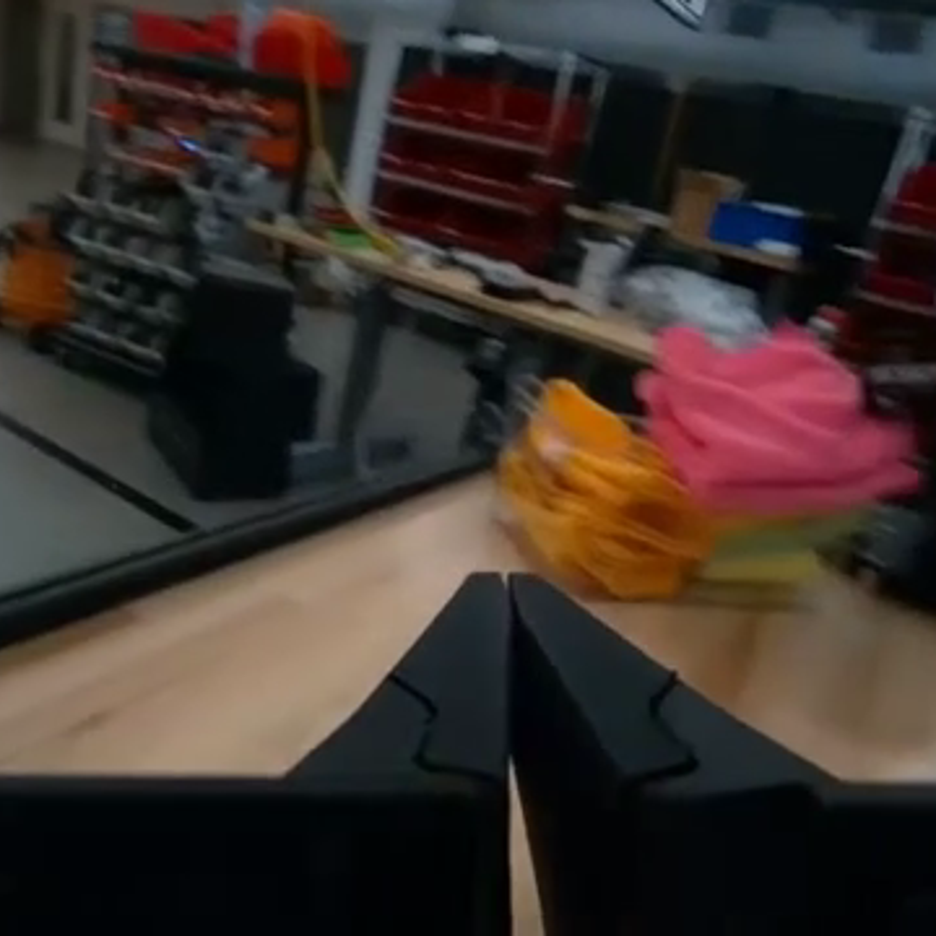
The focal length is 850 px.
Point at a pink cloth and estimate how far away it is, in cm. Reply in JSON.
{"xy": [773, 443], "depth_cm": 58.2}
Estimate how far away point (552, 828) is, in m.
0.081
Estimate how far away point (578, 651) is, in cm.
8.1
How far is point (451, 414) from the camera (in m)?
3.637
